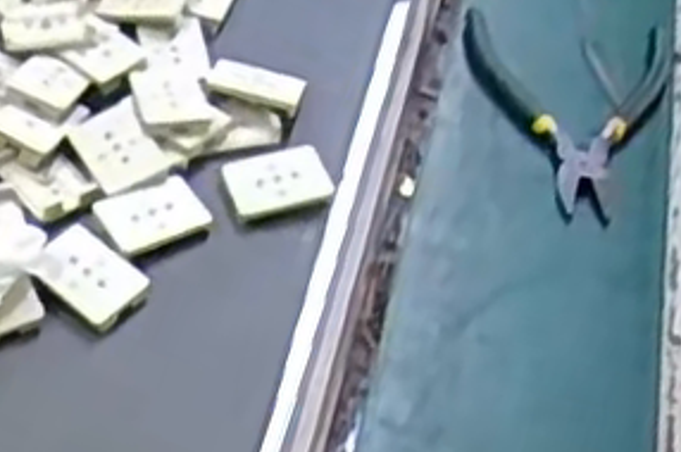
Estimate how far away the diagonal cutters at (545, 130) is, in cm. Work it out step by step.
Opposite edges: (469, 8), (607, 223)
Real size ≈ 11.3 cm
Apparent size = sqrt((607 - 469)^2 + (223 - 8)^2) = 255 px
Focal length ≈ 1380 px
Distance = focal length * real size / apparent size = 1380 * 11.3 / 255 = 61.2 cm
